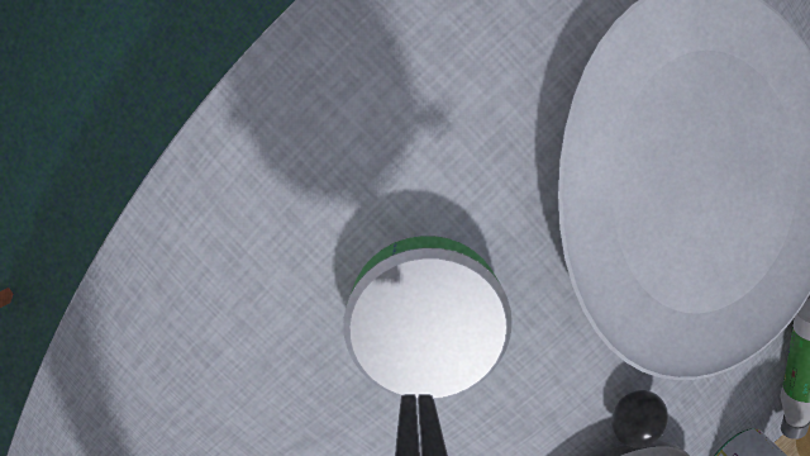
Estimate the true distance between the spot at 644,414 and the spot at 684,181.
14.5 centimeters.
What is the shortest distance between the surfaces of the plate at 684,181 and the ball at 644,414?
1.5 centimeters.
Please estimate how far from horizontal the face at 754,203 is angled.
0 deg.
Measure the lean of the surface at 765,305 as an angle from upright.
67 deg.
